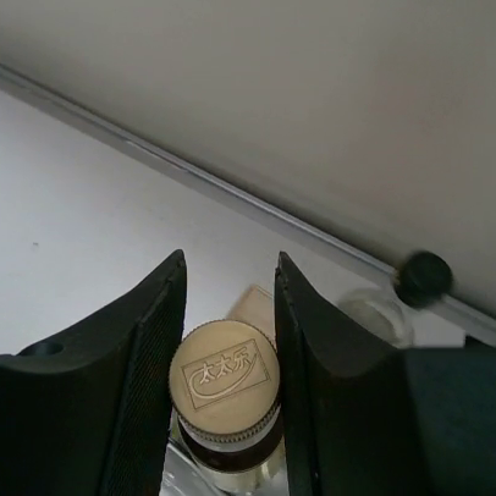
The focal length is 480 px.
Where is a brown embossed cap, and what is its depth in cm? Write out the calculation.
Position in the image: (224, 370)
Endpoints: (224, 320), (224, 442)
Size in the image = 442 - 320 = 122 px
Actual size ≈ 2.8 cm
Distance = focal length × actual size / size in the image = 480 × 2.8 / 122 = 11.0 cm
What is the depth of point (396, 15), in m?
0.422
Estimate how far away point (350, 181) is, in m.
0.566
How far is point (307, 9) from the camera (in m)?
0.450
